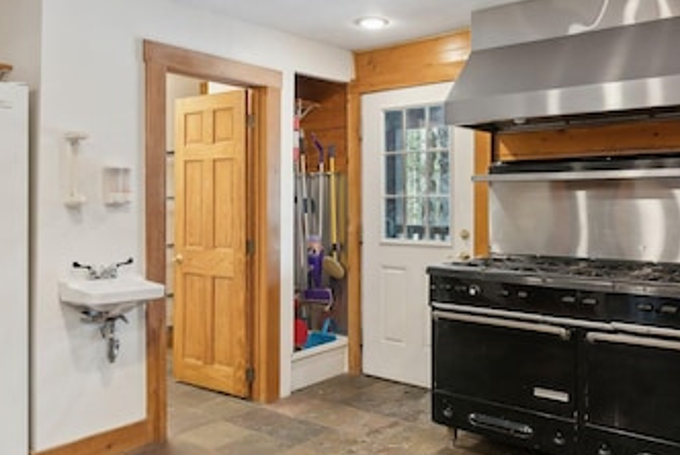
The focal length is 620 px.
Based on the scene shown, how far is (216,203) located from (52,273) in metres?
1.41

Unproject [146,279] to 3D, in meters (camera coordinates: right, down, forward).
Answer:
(-1.03, 0.28, 3.39)

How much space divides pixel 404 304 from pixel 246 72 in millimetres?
1894

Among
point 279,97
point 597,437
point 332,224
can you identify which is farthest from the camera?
point 332,224

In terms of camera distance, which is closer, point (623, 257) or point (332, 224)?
point (623, 257)

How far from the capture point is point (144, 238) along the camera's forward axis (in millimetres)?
3410

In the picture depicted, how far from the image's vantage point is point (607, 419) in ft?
8.88

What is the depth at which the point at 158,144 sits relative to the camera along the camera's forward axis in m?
3.45

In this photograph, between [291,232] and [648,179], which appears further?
[291,232]

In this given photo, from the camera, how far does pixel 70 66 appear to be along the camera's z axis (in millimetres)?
3099

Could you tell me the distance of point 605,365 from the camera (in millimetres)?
2703

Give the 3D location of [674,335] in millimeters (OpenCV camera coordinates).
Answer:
(1397, 448, 2517)

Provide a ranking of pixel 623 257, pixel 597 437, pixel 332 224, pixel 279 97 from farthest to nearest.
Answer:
pixel 332 224
pixel 279 97
pixel 623 257
pixel 597 437

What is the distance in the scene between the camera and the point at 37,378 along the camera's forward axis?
3.03m

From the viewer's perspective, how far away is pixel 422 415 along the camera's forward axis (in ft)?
12.5

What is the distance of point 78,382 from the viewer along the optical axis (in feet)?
10.4

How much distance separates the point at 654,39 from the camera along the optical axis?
2.93 meters

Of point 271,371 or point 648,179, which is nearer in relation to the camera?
point 648,179

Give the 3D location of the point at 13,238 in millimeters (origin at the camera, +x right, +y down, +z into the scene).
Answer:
(-1477, 51, 2911)

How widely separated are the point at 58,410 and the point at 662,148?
3351 millimetres

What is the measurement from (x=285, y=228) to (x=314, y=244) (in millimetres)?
764

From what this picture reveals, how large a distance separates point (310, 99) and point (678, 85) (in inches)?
118

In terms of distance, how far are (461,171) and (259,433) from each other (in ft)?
6.75
